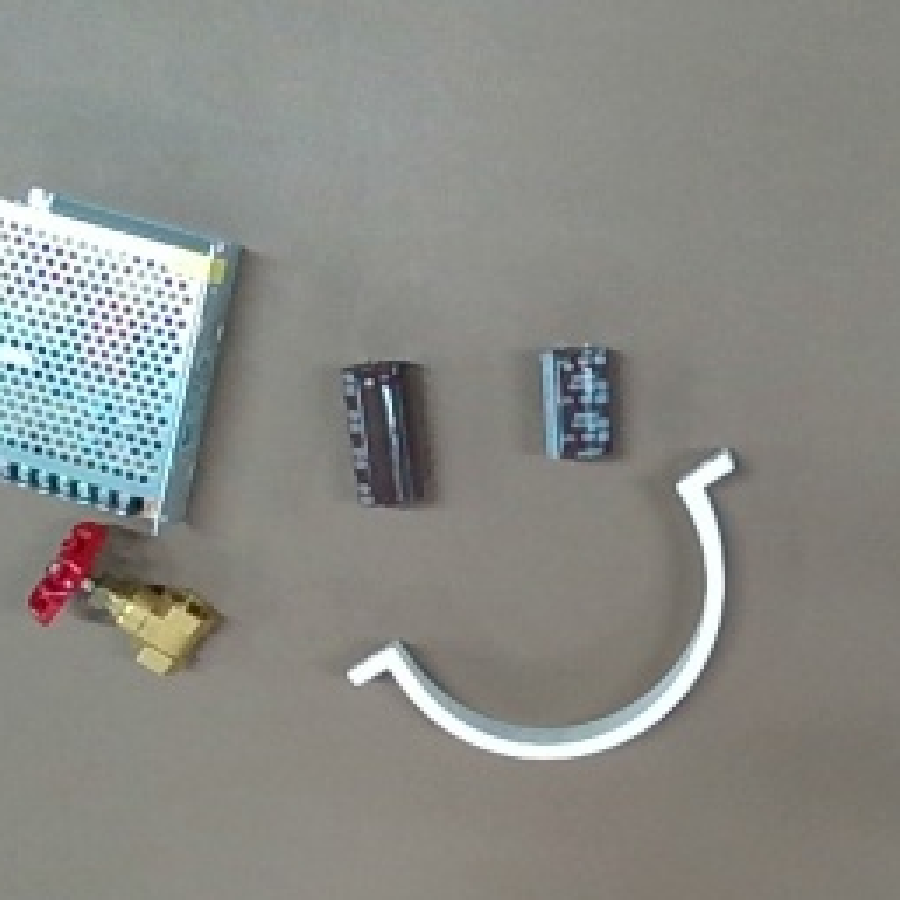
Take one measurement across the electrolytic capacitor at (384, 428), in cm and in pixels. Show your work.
True span ≈ 6.2 cm
Edges: (380, 361), (389, 505)
Span in the image = √((389 − 380)² + (505 − 361)²) = 144 px
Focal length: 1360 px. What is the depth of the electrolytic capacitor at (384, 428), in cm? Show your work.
Distance = focal length × true span ÷ span in the image = 1360 × 6.2 ÷ 144 = 58.6 cm
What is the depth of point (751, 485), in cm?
61.2
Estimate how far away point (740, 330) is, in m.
0.60
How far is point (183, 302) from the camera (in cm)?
57.1
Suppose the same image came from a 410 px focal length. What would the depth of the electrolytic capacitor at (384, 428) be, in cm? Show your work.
Distance = focal length × true span ÷ span in the image = 410 × 6.2 ÷ 144 = 17.7 cm
